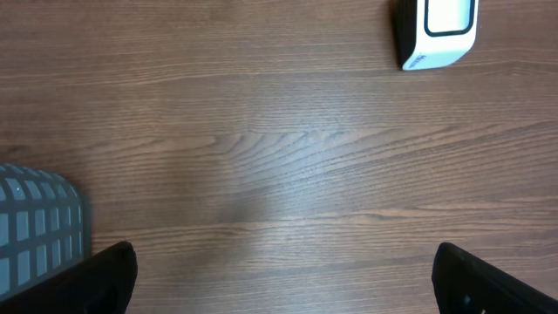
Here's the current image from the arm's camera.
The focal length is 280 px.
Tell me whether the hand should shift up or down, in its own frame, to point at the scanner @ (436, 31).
up
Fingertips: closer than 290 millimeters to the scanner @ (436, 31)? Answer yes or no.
no
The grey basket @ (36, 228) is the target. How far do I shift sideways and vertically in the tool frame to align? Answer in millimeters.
230 left; 104 down
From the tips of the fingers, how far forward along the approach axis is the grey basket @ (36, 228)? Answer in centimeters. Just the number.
13.7
